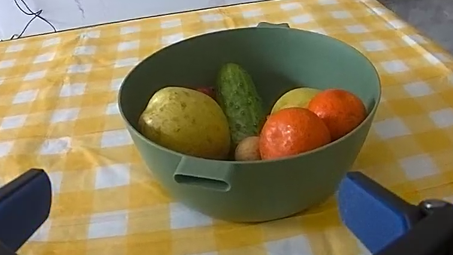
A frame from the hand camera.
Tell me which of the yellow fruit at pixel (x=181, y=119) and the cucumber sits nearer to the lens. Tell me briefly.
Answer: It looks like the yellow fruit is nearer.
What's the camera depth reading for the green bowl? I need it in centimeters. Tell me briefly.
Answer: The depth is 41.8 cm.
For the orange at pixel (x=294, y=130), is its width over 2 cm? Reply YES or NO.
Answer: YES
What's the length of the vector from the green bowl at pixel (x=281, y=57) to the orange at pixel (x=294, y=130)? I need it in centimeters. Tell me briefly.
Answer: Just about 15.9 cm.
